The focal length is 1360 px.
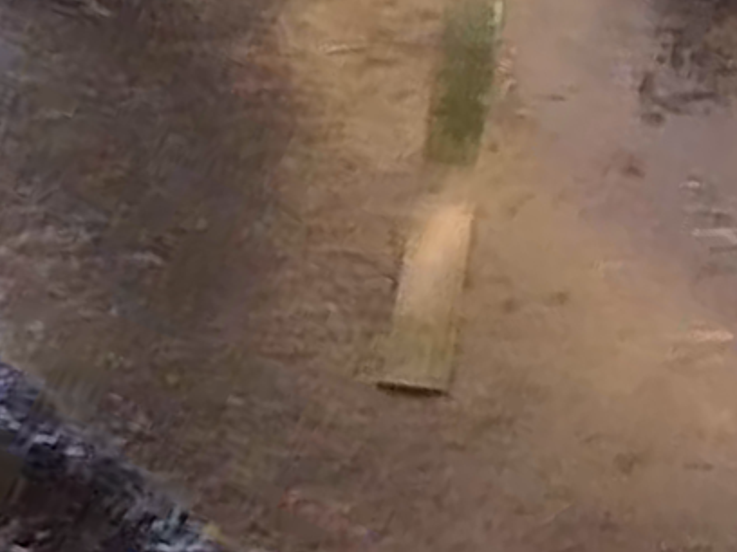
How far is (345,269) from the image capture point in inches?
27.66

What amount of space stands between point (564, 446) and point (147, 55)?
30.3 centimetres

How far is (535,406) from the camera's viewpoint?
0.680 metres

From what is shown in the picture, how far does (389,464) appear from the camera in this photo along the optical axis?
26.50 inches

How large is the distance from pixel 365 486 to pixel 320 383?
56 mm

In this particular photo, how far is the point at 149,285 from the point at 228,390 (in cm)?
7.0

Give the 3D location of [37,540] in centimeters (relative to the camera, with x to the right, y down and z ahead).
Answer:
(-15.4, 12.3, 66.9)

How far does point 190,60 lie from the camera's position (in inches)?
29.07

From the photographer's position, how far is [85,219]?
28.47 inches

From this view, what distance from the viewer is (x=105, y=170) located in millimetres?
729

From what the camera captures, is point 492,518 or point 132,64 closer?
point 492,518

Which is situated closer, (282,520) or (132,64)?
(282,520)

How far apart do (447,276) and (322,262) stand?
0.065 m

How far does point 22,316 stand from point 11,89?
0.408 feet

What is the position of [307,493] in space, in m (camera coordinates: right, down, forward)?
(-0.028, 0.104, 0.670)

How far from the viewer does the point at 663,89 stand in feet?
2.329

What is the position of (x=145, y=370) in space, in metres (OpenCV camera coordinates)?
(-0.110, 0.046, 0.696)

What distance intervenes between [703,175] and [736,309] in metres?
0.071

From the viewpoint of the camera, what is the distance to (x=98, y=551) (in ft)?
2.182

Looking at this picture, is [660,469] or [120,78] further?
[120,78]

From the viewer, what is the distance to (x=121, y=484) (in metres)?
0.678
